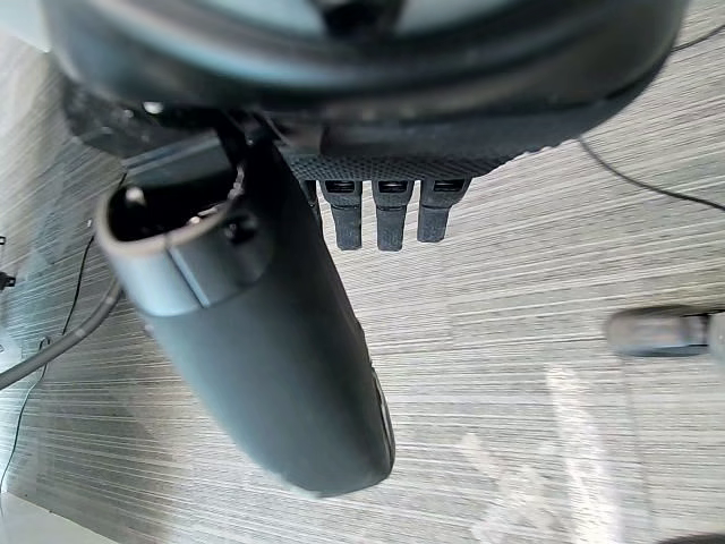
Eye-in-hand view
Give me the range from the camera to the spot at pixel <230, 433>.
Close to 62 mm.
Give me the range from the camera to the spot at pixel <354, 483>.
Close to 77 mm.
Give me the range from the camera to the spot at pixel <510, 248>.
Close to 587 mm.
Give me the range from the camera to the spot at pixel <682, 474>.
Close to 447 mm.
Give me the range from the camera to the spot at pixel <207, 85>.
Close to 44 mm.
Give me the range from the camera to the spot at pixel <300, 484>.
Close to 72 mm.
